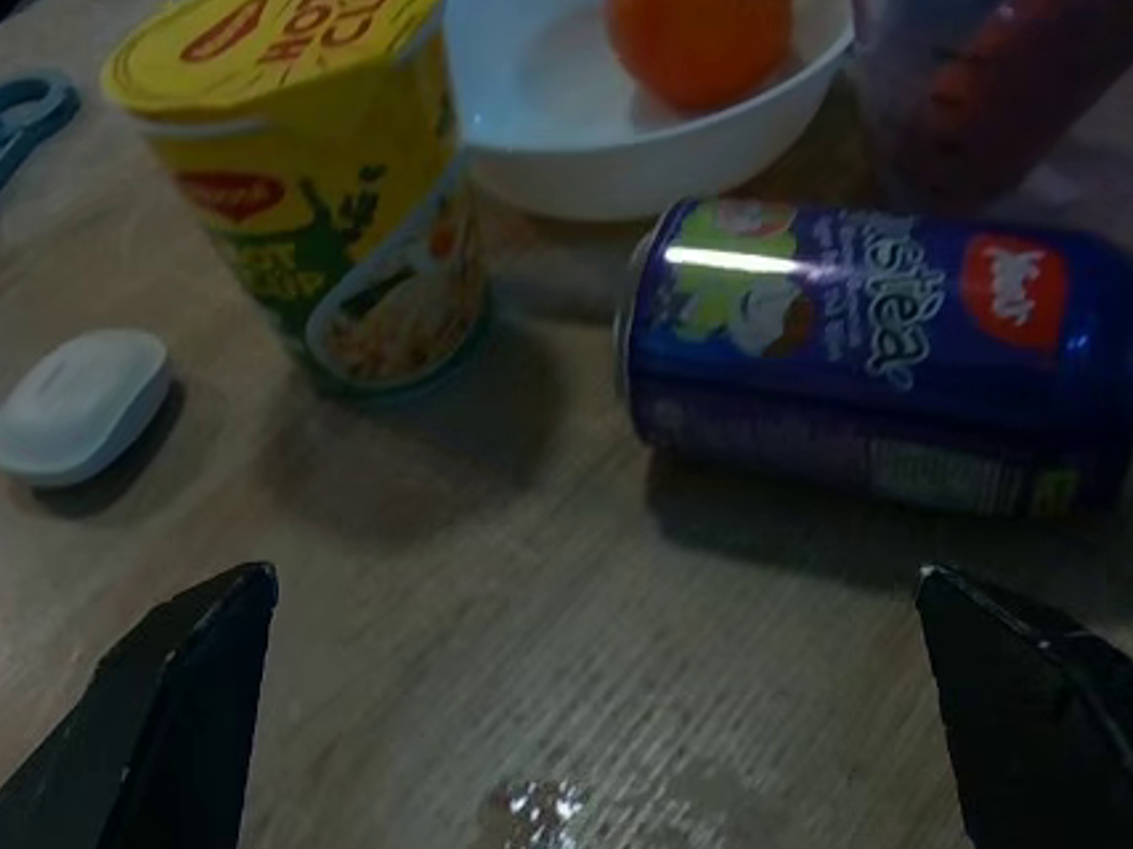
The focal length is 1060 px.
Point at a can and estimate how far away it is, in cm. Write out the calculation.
Position in the image: (892, 354)
Endpoints: (874, 495), (909, 219)
Size in pixels = sqrt((909 - 874)^2 + (495 - 219)^2) = 278 px
Real size ≈ 6.3 cm
Distance = focal length * real size / size in pixels = 1060 * 6.3 / 278 = 24.0 cm
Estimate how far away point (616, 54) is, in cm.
39.0
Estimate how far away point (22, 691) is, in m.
0.28
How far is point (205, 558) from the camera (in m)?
0.30
